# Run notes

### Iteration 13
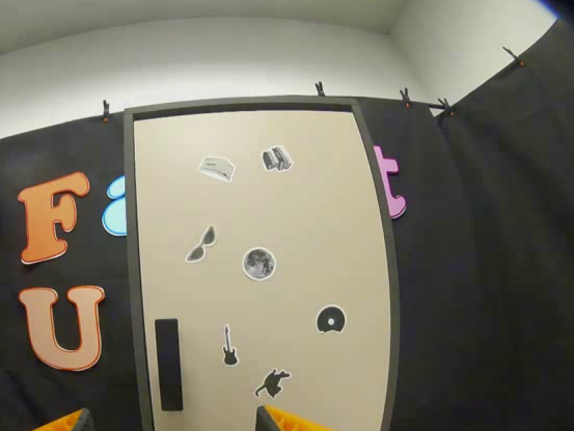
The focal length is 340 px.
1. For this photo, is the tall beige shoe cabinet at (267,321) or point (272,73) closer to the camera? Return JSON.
{"answer": "tall beige shoe cabinet at (267,321)"}
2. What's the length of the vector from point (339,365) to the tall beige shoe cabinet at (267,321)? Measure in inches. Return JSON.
{"answer_in": 5.0}
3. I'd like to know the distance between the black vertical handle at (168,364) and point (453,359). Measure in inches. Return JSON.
{"answer_in": 38.7}

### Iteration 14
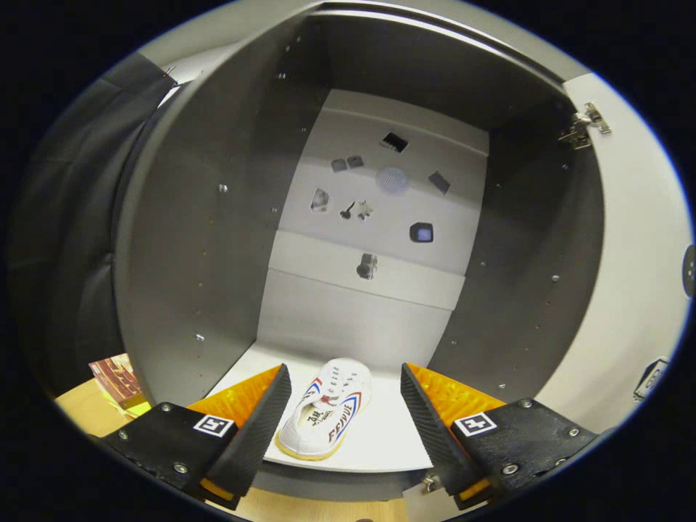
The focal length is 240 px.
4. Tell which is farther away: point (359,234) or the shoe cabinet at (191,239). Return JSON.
{"answer": "point (359,234)"}
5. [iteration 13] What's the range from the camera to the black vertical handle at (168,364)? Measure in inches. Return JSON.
{"answer_in": 14.1}
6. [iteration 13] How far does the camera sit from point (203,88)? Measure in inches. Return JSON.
{"answer_in": 55.4}
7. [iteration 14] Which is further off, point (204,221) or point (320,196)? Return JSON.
{"answer": "point (320,196)"}
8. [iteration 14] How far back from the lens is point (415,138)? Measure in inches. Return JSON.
{"answer_in": 15.4}
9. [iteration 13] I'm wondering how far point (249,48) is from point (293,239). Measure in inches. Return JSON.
{"answer_in": 60.6}
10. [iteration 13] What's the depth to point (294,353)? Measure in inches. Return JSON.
{"answer_in": 16.1}
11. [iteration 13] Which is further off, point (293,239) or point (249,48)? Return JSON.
{"answer": "point (249,48)"}
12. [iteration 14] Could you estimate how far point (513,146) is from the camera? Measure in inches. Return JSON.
{"answer_in": 11.8}
